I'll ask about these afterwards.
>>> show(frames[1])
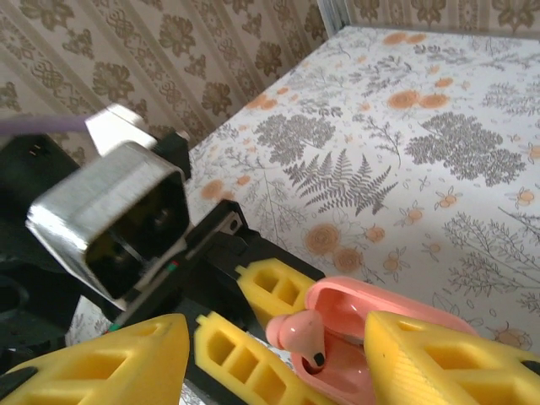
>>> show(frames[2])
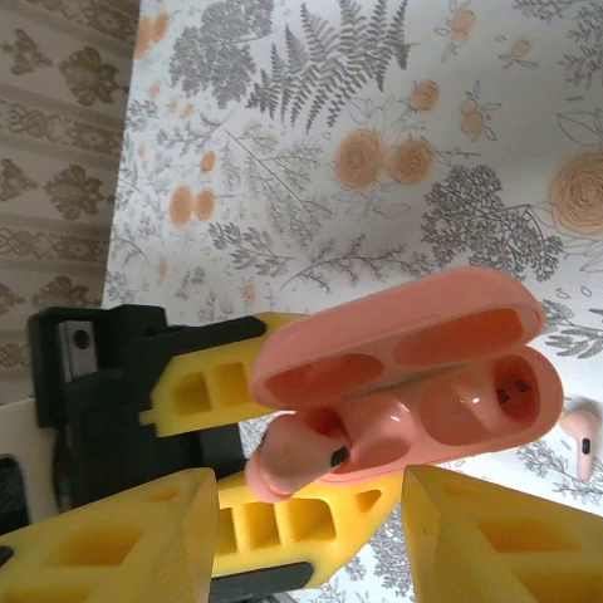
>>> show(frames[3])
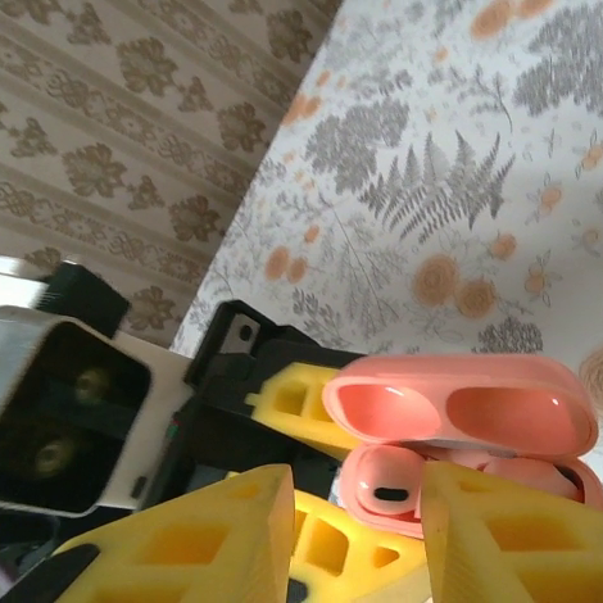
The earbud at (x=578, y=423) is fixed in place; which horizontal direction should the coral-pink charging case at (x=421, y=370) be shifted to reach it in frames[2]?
right
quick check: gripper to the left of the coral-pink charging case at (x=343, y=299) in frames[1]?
yes
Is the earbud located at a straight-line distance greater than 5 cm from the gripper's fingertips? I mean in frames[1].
no
